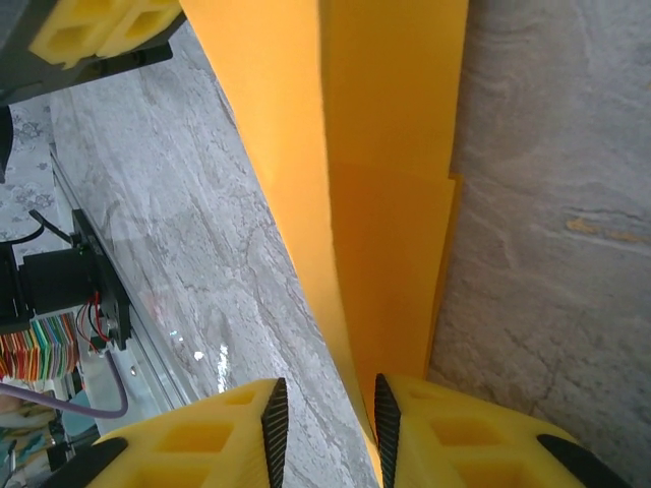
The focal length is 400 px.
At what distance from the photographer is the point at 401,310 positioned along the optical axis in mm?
88

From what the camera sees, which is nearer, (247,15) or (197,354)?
(247,15)

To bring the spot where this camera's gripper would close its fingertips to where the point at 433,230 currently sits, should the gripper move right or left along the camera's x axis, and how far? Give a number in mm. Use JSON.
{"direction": "right", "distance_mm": 21}

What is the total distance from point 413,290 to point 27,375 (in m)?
0.932

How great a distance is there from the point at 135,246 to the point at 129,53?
0.206 metres

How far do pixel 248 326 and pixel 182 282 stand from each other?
7.8 centimetres

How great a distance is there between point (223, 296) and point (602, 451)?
15.4cm

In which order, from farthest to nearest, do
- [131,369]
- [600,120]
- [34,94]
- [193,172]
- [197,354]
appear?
[131,369] > [197,354] > [193,172] > [34,94] > [600,120]

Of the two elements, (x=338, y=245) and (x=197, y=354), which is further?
(x=197, y=354)

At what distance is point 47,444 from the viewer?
3.444 m

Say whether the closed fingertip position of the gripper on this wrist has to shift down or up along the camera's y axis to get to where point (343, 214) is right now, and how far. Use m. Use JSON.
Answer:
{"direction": "up", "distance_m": 0.041}

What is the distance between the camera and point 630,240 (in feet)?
0.200

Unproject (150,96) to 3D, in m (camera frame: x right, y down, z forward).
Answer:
(-0.098, -0.082, 0.218)

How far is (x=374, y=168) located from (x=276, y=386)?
50 millimetres

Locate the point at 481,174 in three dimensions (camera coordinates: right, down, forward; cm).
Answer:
(3.0, -1.4, 7.8)

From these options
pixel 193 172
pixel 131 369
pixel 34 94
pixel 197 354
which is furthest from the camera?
pixel 131 369

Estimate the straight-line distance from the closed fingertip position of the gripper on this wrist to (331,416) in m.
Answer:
0.048

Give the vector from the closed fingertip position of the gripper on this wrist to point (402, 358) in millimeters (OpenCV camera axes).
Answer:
(17, -8, 1)

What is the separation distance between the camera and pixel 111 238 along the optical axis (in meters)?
0.371

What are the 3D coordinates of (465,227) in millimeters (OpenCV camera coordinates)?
(29, -4, 83)

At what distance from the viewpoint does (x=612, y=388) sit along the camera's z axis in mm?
66

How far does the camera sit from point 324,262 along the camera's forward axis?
7.9 centimetres

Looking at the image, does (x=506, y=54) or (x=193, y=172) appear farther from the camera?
(x=193, y=172)

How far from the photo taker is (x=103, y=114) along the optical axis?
308 mm

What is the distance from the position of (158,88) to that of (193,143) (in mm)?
49

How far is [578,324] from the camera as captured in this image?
0.069 meters

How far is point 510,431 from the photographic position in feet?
0.210
